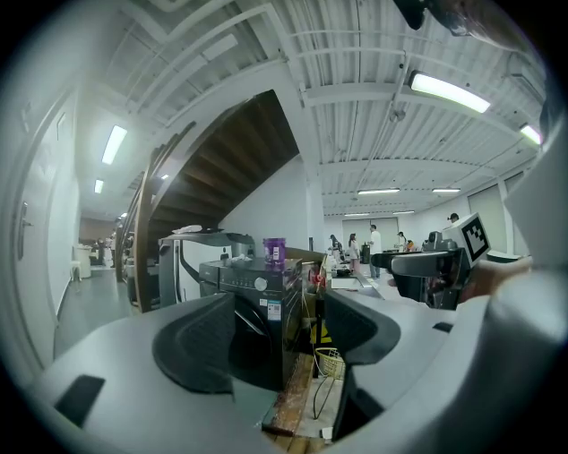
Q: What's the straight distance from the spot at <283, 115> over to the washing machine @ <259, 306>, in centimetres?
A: 198.2 centimetres.
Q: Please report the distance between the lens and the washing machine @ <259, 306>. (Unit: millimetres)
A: 601 millimetres.
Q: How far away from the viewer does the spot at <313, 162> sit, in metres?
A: 2.214 metres.
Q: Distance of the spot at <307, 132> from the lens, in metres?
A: 1.528 metres.
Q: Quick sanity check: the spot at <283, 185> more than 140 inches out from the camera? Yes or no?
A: No.
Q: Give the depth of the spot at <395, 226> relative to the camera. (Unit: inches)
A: 171.2 inches.
